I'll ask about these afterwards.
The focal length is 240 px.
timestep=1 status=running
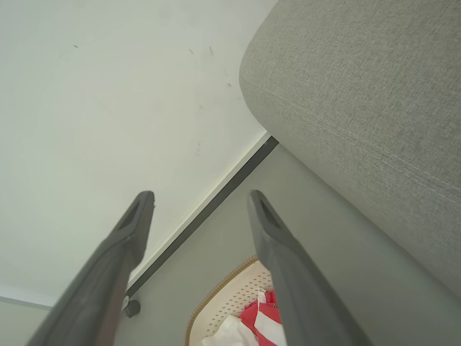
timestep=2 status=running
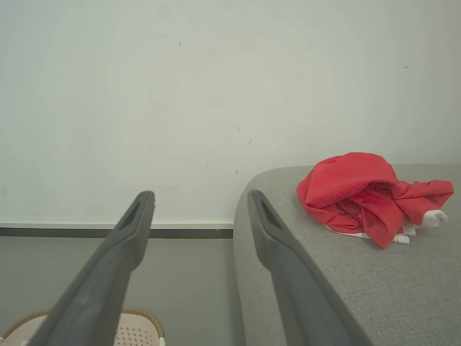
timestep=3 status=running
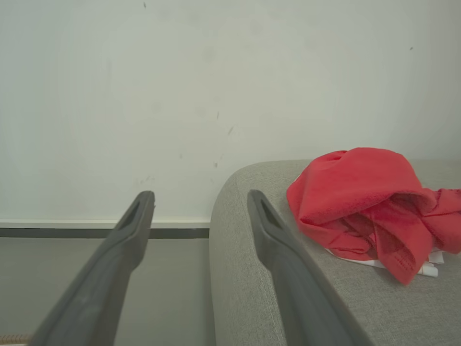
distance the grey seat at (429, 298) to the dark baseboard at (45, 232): 85.0 cm
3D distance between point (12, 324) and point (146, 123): 53.7 cm
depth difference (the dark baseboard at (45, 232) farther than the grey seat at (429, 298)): 43.3 cm
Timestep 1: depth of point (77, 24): 47.4 cm
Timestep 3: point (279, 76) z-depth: 52.5 cm
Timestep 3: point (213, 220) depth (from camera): 46.7 cm
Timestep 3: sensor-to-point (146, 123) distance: 53.4 cm
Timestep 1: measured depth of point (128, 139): 63.0 cm
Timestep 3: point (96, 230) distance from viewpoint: 64.9 cm
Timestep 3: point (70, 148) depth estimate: 53.7 cm
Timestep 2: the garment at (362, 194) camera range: 32.4 cm
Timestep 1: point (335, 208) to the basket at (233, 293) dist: 30.4 cm
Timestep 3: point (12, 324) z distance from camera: 41.9 cm
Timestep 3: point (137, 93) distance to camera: 50.4 cm
